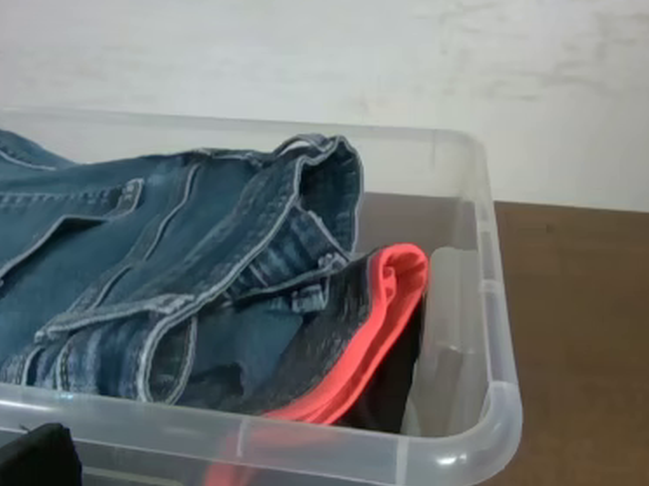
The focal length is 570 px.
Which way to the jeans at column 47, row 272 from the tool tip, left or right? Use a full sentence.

With respect to the fingers, the jeans at column 47, row 272 is located on the left.

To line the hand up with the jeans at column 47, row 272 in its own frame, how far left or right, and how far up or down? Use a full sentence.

To line the gripper up with the jeans at column 47, row 272 in its own frame, it should move 13.8 centimetres to the left and 4.6 centimetres down.

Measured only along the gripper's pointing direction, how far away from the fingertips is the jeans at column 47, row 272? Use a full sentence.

Only counting the approach direction, the jeans at column 47, row 272 is forward of the fingertip plane by 15.7 centimetres.

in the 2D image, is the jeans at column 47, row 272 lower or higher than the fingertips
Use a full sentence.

In the 2D image, the jeans at column 47, row 272 appears higher than the fingertips.

